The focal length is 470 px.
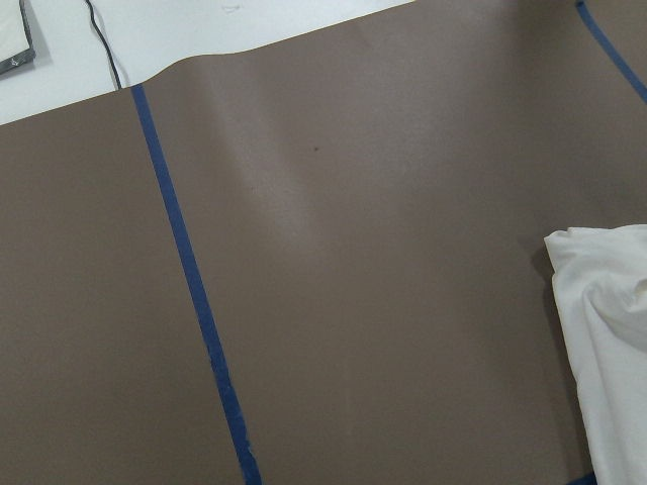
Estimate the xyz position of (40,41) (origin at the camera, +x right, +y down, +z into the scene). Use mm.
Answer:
(-335, -241, 553)

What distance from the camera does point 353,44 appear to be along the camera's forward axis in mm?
415

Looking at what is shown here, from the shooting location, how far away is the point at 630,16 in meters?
0.43

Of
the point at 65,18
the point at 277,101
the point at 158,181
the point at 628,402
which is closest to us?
the point at 628,402

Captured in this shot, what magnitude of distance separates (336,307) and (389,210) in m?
0.09

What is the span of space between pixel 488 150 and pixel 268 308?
0.21 metres

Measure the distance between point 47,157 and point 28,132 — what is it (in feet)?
0.10

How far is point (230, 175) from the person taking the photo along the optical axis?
36.7 centimetres

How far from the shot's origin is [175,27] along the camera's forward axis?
560 mm

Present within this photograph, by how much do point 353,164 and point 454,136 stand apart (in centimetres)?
8.6

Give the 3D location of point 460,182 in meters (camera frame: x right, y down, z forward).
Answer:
(0.105, -0.049, 0.364)

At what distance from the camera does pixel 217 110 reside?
0.39 metres

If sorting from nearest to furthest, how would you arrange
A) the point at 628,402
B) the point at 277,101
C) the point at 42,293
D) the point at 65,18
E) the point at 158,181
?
the point at 628,402 → the point at 42,293 → the point at 158,181 → the point at 277,101 → the point at 65,18

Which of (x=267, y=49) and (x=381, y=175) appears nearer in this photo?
(x=381, y=175)

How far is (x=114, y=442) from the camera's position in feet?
0.97

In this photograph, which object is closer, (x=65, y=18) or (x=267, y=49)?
(x=267, y=49)

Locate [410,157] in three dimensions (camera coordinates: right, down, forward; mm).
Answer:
(69, -70, 372)

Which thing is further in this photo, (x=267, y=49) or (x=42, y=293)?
(x=267, y=49)

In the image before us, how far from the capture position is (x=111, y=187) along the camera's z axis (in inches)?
14.30

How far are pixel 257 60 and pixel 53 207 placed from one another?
20.5cm

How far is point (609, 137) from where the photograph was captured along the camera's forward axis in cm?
37.8

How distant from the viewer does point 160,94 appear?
395 millimetres

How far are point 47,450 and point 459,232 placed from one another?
312 millimetres
